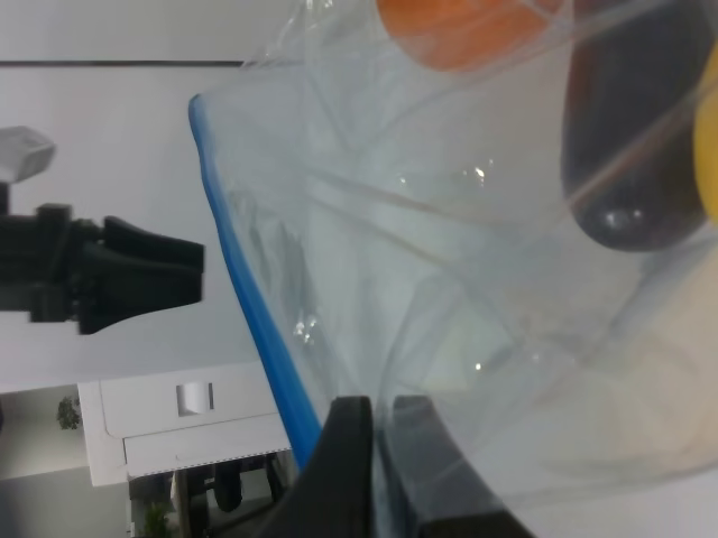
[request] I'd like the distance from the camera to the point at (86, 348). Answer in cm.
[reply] 83.7 centimetres
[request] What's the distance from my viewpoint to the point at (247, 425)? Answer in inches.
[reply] 68.5 inches
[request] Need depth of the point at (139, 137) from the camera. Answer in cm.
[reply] 76.5 centimetres
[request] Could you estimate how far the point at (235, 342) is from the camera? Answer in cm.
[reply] 88.4 centimetres
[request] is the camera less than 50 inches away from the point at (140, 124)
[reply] yes
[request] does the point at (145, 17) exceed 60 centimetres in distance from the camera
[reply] yes
